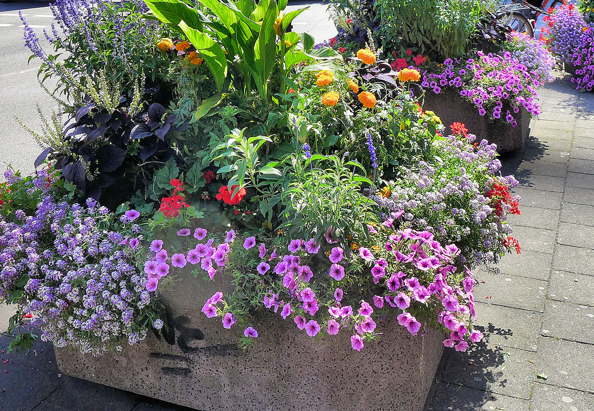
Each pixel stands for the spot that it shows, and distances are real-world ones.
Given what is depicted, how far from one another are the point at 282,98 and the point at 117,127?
728mm

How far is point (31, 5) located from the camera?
18.3 metres

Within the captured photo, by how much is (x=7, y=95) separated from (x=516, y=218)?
6.93 metres

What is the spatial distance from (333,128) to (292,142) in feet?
0.80

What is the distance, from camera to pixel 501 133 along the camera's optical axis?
5420 mm

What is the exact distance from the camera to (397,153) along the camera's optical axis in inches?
125

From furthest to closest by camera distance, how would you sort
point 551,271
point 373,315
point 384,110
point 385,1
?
point 385,1 → point 551,271 → point 384,110 → point 373,315

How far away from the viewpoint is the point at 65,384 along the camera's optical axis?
3071mm

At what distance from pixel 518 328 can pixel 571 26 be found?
549 centimetres

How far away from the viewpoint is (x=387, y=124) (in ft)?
10.3

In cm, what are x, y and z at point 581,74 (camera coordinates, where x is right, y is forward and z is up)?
(327, 773, 151)

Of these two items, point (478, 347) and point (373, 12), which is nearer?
point (478, 347)

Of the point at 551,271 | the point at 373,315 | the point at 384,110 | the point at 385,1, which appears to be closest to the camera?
the point at 373,315

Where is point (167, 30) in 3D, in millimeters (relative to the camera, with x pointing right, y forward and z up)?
(-634, 3409, 860)

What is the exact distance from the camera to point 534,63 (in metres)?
5.51

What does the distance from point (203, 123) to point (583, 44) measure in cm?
598

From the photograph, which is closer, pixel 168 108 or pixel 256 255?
pixel 256 255

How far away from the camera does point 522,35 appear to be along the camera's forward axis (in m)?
5.77

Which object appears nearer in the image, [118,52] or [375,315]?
[375,315]

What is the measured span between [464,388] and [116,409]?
147 cm

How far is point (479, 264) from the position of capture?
304cm

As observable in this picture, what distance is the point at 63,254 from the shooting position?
272 cm

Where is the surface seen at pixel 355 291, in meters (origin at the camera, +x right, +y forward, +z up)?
(0.22, 2.51, -0.31)
